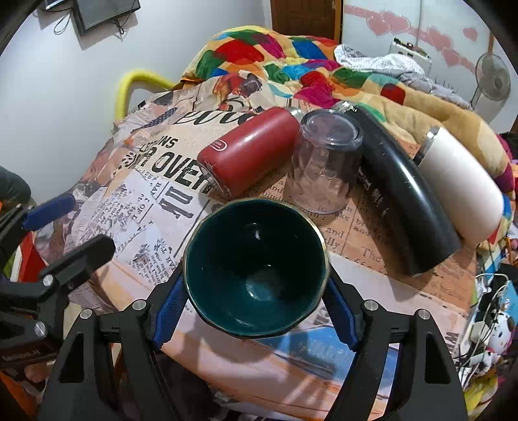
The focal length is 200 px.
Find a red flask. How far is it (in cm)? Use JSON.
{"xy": [258, 146], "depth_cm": 18.3}
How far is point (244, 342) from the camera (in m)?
0.149
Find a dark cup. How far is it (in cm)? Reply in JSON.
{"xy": [256, 263], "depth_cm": 14.2}
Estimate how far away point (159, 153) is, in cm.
28.6
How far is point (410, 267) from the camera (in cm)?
13.1
